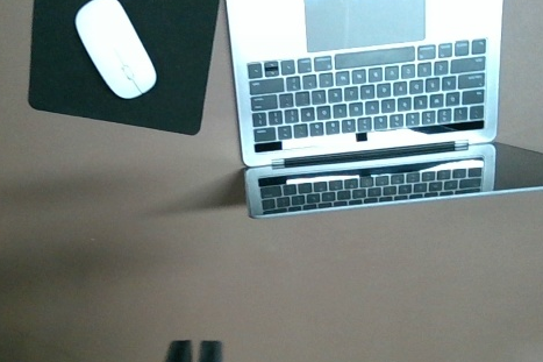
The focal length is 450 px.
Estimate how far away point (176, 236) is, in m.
0.57
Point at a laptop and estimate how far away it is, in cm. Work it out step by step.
Pixel: (365, 63)
Endpoints: (235, 83), (499, 53)
Apparent span = sqrt((499 - 235)**2 + (83 - 53)**2) = 266 px
Actual span ~ 30.3 cm
Distance from the camera = focal length * actual span / apparent span = 450 * 30.3 / 266 = 51.3 cm
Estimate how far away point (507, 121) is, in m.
0.53
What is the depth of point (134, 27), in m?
0.51
